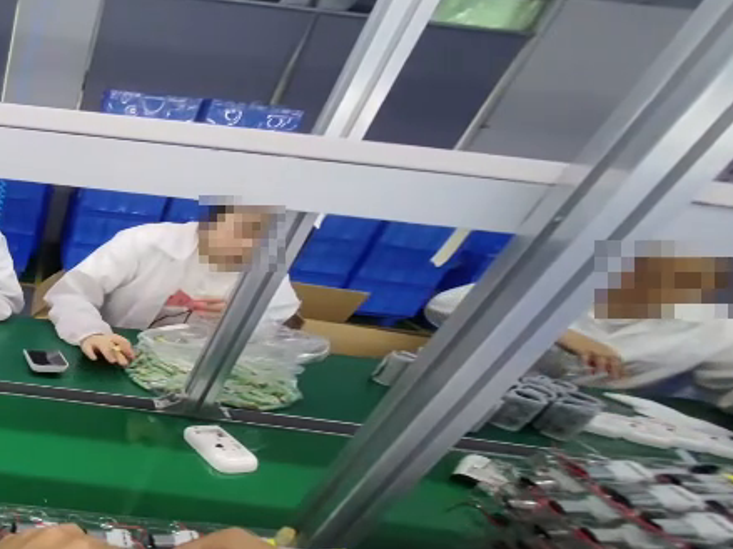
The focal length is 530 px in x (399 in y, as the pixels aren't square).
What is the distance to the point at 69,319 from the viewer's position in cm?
94.7

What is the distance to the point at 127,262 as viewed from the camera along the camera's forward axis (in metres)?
1.047

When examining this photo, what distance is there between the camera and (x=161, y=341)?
955mm

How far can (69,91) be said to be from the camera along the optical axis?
12.513 ft

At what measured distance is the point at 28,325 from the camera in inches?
37.11

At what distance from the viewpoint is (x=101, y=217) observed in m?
3.155

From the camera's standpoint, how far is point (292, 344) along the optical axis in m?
0.965

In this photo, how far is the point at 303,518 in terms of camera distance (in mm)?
516

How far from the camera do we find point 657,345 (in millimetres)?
1964
